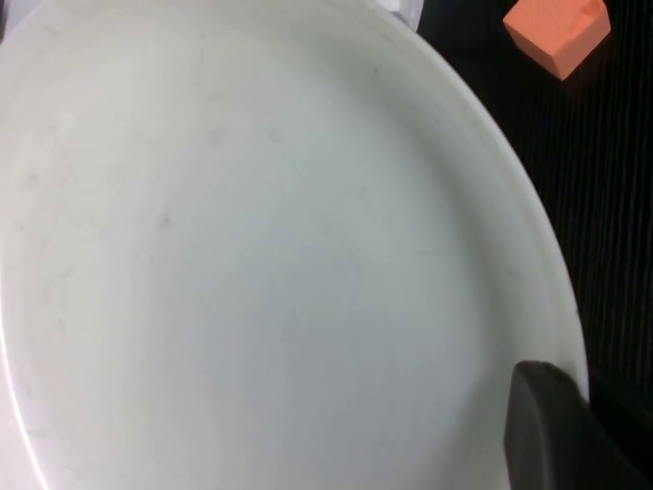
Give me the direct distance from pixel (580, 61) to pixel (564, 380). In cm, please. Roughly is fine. My estimate is 29 cm.
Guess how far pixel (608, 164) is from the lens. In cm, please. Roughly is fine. It's roughly 33 cm from the lens.
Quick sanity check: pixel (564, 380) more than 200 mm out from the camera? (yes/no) No
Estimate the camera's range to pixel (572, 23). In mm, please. Estimated at 327 mm.
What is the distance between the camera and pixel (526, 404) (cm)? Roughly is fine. It's 10 cm away.
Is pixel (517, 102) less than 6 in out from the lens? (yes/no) No
